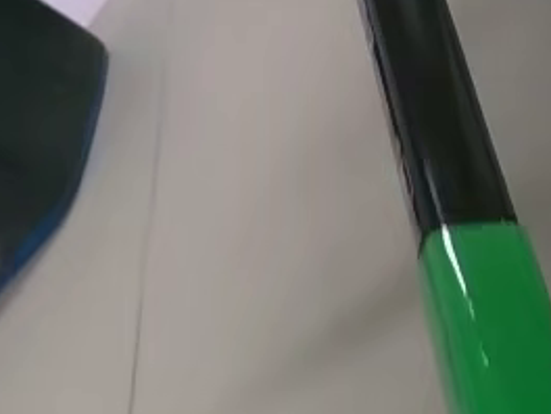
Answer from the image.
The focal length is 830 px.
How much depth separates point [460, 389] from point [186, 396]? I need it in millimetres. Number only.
200
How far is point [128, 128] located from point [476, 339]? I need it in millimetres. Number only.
423
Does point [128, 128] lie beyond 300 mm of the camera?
yes
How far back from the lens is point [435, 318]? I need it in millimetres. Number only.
87
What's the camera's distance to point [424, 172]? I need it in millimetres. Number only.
94
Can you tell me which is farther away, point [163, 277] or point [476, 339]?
point [163, 277]
